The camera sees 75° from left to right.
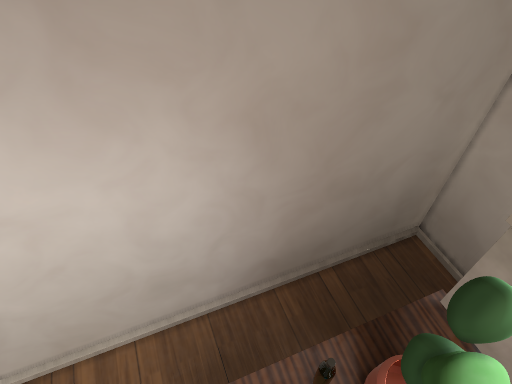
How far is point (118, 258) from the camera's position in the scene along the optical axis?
1.696 meters

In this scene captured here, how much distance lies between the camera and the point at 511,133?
196.0cm

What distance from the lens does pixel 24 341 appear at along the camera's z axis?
188.6 centimetres

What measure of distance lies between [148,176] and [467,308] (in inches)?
46.66

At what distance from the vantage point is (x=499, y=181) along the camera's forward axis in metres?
2.111

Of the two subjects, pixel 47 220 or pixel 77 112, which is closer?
pixel 77 112

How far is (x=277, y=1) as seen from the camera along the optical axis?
1.099 m

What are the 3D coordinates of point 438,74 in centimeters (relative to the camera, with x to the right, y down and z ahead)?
(90.3, -58.1, 164.5)

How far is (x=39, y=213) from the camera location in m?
1.324

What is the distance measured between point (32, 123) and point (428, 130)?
194.7 centimetres

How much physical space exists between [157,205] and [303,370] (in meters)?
0.940

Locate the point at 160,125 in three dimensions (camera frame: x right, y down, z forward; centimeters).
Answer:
(-36.1, -25.1, 125.5)

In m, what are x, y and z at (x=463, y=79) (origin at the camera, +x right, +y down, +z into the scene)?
(1.089, -0.591, 1.746)

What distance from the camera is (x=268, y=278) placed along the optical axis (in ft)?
8.229

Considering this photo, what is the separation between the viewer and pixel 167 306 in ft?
7.299

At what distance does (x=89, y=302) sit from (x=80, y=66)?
1373 mm

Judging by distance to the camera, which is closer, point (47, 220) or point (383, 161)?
point (47, 220)

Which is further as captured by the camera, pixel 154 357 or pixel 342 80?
pixel 154 357

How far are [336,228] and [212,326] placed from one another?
1119mm

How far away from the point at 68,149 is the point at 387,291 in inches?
91.92

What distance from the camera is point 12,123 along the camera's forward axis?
1051 mm

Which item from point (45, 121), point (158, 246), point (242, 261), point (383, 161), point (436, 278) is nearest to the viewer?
point (45, 121)

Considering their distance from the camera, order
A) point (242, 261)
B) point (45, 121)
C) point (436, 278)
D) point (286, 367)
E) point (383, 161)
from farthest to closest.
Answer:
point (436, 278)
point (242, 261)
point (383, 161)
point (286, 367)
point (45, 121)
